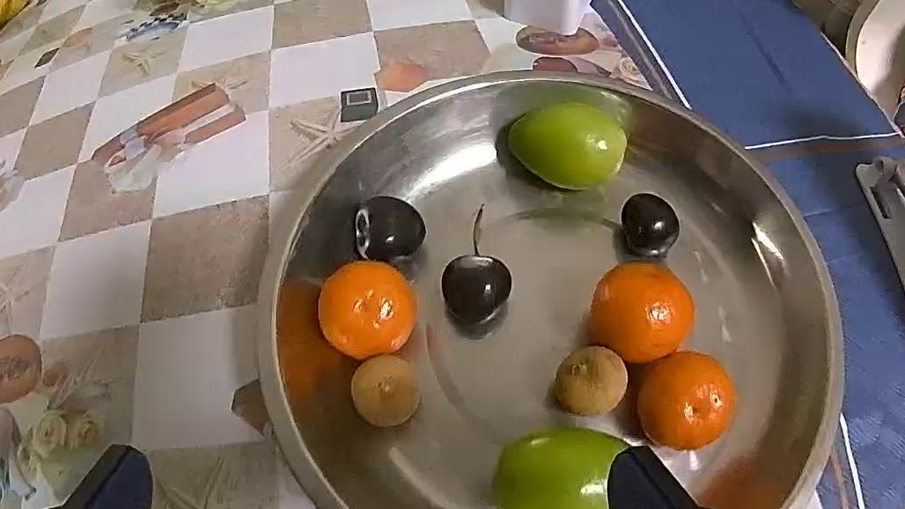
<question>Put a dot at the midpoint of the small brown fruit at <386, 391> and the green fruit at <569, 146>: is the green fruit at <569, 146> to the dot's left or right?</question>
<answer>right</answer>
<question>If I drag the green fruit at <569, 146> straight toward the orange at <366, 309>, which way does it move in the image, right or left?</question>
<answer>left</answer>
